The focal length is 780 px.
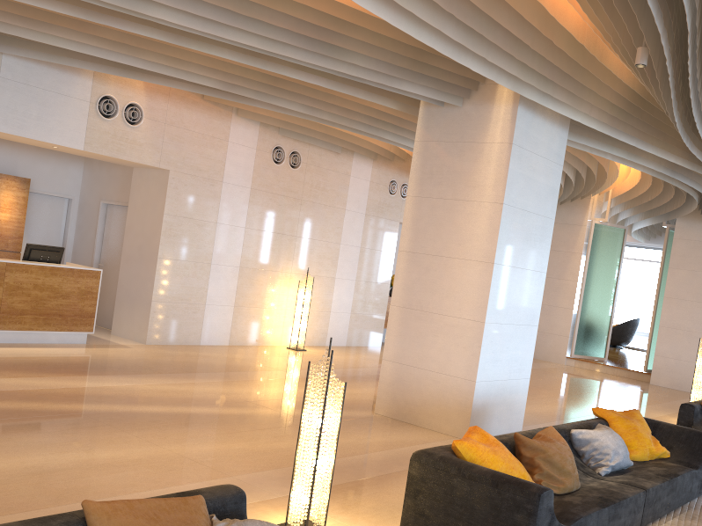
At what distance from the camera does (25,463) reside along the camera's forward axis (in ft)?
17.7

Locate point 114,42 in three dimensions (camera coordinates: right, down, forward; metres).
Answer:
(-2.59, -2.42, 8.81)

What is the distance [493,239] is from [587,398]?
5655 mm

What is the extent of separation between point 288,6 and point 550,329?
42.1 ft

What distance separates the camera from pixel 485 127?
27.1 feet

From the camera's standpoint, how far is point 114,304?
41.8ft

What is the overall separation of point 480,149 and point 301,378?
13.5 ft

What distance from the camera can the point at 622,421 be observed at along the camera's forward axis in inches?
273

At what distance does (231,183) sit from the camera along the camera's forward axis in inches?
495

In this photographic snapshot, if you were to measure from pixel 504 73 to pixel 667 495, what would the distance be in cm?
396

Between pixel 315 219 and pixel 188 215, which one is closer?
pixel 188 215

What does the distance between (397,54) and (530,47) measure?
4.54ft

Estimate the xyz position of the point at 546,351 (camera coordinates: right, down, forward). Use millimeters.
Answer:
(4598, 2076, 18075)

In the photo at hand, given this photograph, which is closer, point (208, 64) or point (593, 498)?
point (593, 498)

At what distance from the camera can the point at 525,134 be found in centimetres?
822

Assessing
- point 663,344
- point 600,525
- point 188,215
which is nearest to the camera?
point 600,525

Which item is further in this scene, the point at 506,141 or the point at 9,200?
the point at 9,200

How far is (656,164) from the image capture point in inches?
412

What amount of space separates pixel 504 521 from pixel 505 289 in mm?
4213

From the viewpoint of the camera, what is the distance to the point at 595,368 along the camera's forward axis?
682 inches

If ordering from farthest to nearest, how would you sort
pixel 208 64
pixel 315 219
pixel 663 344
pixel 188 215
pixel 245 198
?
pixel 663 344, pixel 315 219, pixel 245 198, pixel 188 215, pixel 208 64

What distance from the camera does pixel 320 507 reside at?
15.5 ft

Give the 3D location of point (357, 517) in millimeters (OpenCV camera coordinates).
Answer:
(44, 1703, 5160)
